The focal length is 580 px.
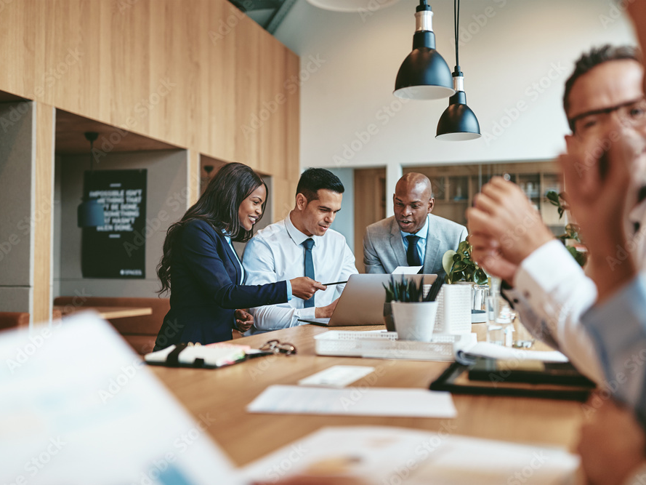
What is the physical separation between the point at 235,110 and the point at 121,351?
4.86 m

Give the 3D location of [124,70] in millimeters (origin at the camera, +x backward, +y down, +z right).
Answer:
(-3967, -1170, -1347)

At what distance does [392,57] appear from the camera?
20.8 ft

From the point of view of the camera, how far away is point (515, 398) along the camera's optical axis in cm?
94

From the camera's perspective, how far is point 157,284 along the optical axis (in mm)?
4711

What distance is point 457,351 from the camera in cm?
129

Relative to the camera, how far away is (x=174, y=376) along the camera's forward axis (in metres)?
1.12

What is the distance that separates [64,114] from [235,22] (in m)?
2.40

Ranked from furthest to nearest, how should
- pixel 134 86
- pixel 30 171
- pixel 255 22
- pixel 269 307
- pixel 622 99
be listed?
pixel 255 22 → pixel 134 86 → pixel 30 171 → pixel 269 307 → pixel 622 99

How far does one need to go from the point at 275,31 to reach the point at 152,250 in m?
3.31

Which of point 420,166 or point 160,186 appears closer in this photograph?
point 160,186

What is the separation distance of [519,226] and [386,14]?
599 cm

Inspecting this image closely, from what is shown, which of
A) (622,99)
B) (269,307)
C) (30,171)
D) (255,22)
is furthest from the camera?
(255,22)

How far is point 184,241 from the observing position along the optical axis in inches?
96.3

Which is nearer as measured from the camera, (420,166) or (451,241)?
(451,241)

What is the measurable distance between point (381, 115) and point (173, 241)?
427cm

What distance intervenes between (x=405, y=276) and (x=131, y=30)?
10.4ft

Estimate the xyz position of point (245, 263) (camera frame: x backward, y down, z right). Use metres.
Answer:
(-3.01, 0.11, -0.40)

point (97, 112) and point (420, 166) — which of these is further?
point (420, 166)

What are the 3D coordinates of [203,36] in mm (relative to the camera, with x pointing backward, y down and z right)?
(-4929, -1736, -1012)

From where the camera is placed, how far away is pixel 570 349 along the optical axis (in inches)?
30.5

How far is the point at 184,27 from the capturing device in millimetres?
4660

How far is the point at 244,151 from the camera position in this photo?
5.62 metres
